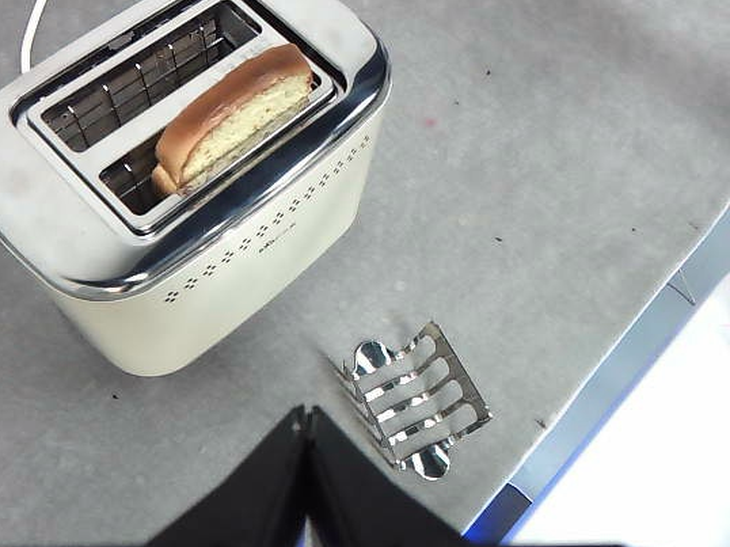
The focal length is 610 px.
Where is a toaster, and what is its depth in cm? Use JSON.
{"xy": [155, 274], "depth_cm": 31.5}
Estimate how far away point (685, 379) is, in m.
0.508
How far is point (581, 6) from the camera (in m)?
0.653
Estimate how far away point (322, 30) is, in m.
0.383
